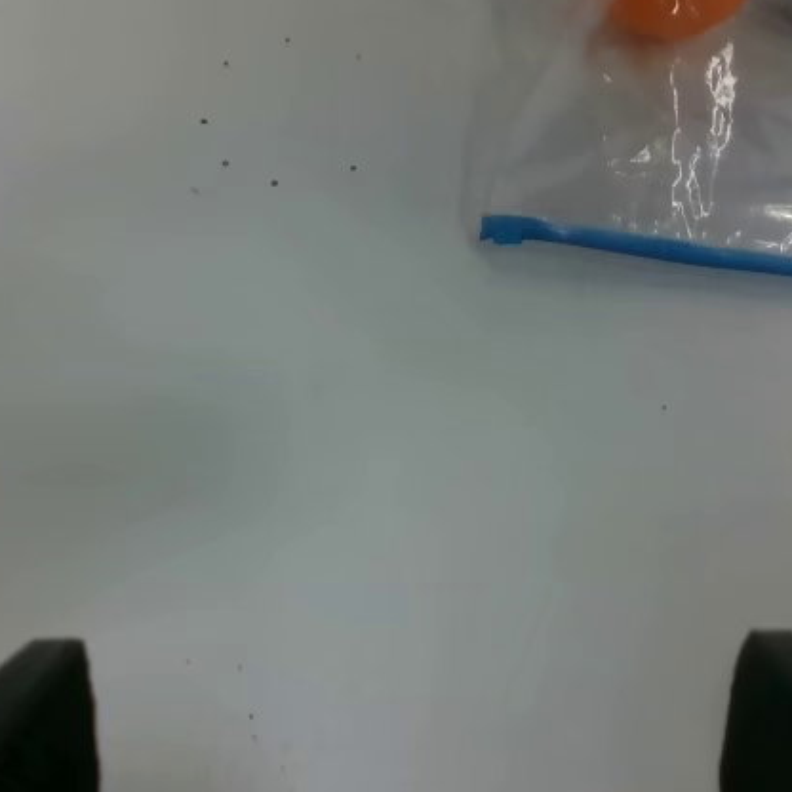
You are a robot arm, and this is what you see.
Q1. To point the jaws dead-on at the bag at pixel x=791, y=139, how much should they move horizontally and vertically in the gripper's frame?
A: 16.6cm to the right and 0.1cm up
B: 16.6cm to the left and 0.1cm up
A1. A

Q2. Does reaching the blue strip mean moving the hand left or right?
A: right
B: left
A2. A

Q3. Tell me the along-axis distance from the gripper's tips to the blue strip.
A: 58.9cm
B: 34.8cm
A3. B

Q4. distance camera the bag
A: 47.4cm
B: 22.7cm
A4. A

